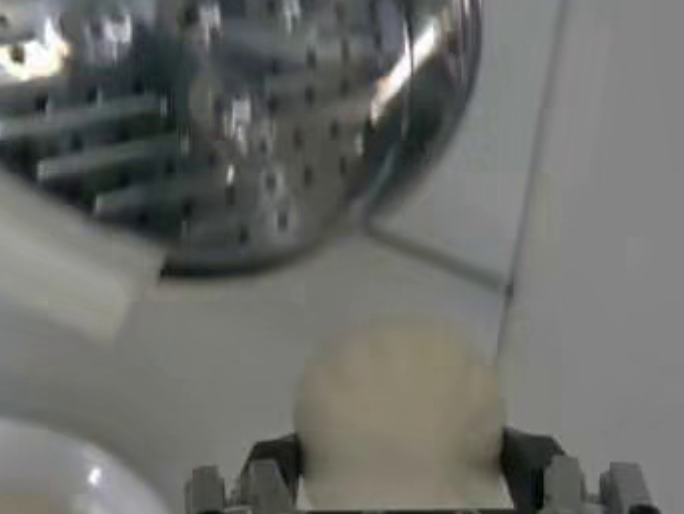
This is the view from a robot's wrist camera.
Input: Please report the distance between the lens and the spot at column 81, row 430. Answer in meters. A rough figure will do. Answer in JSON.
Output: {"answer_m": 0.46}
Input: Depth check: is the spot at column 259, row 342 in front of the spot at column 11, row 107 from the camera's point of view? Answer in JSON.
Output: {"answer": false}
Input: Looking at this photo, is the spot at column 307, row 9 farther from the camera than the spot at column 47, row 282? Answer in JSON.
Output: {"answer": true}
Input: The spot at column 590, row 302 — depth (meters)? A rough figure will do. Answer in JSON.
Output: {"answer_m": 0.52}
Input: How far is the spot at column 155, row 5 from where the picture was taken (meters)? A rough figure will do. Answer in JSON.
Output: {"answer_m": 0.38}
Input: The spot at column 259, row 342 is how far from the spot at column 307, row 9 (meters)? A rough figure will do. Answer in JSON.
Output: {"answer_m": 0.24}
